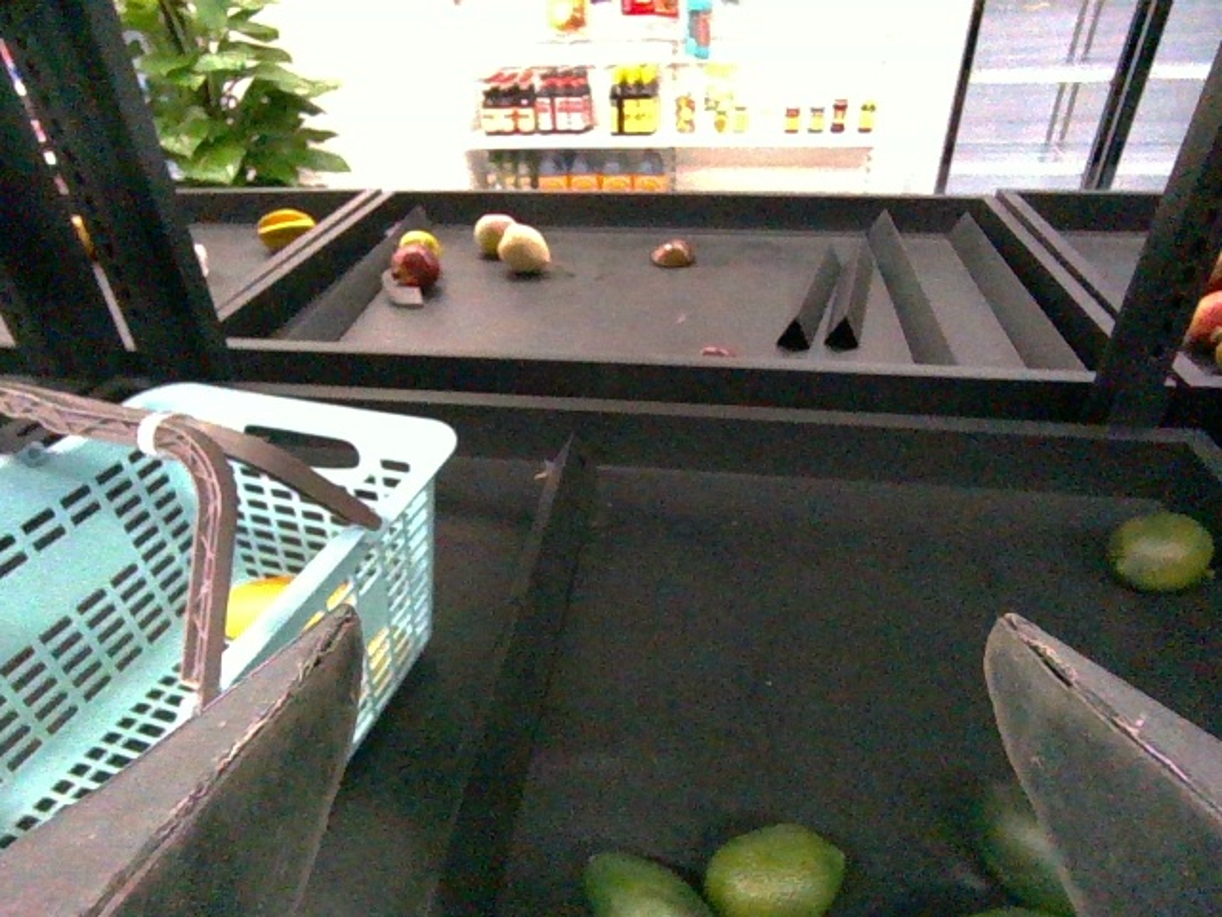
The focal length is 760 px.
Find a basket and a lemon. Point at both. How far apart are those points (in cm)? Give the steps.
Basket: at (111, 658), depth ≈ 57.0 cm
Lemon: at (778, 870), depth ≈ 42.4 cm
Offset across the image ≈ 47.9 cm
Depth offset = 57.0 − 42.4 = 14.6 cm
Total distance = √(offset across the image² + depth offset²) = √(47.9² + 14.6²) = 50.1 cm
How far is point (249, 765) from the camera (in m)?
0.073
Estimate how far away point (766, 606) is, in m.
0.673
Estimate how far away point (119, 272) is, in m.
0.828
